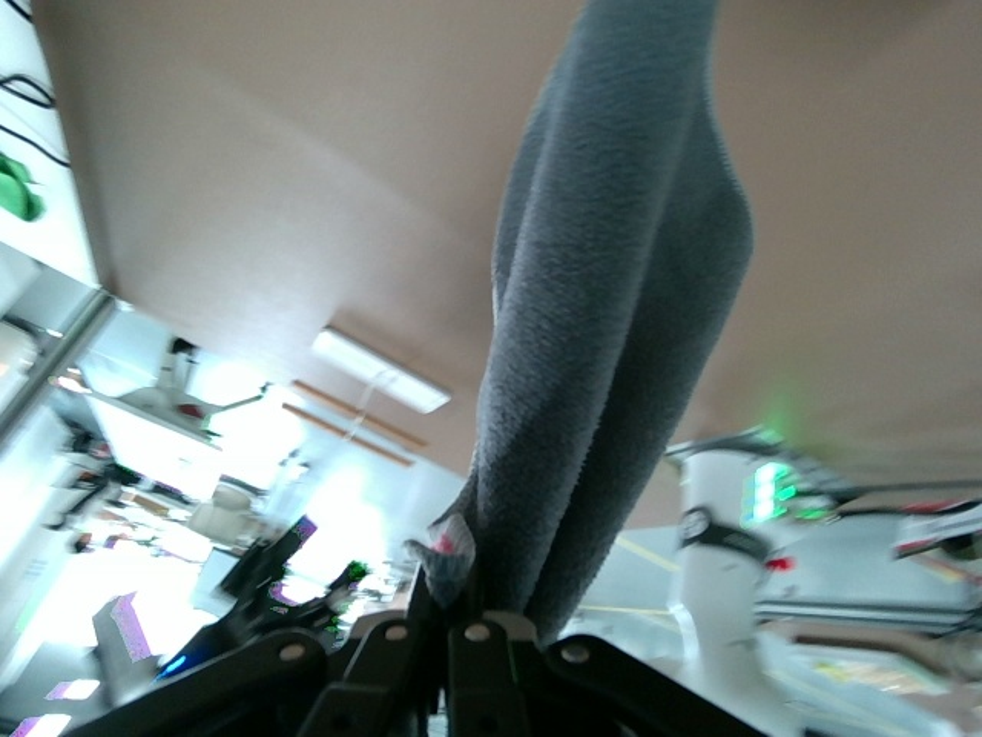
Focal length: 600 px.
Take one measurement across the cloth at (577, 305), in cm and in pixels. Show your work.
Actual size ≈ 6.1 cm
Edges: (495, 281), (712, 346)
Apparent size = sqrt((712 - 495)^2 + (346 - 281)^2) = 227 px
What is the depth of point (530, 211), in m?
0.143
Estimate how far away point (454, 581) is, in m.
0.137
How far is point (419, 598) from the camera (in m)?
0.134
